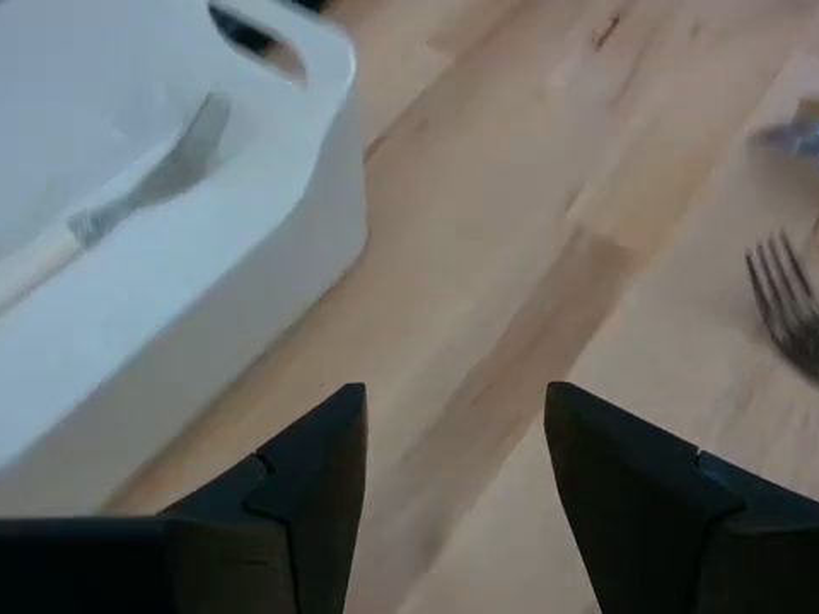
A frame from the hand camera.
From the middle of the image, which direction, right or left, should a sideways sweep go so that it reaches the border having never met the silver fork @ 807,338?
left
Which side edge, right or left, would the silver fork @ 807,338 leave the frame through if it took the shortest horizontal path out?
right
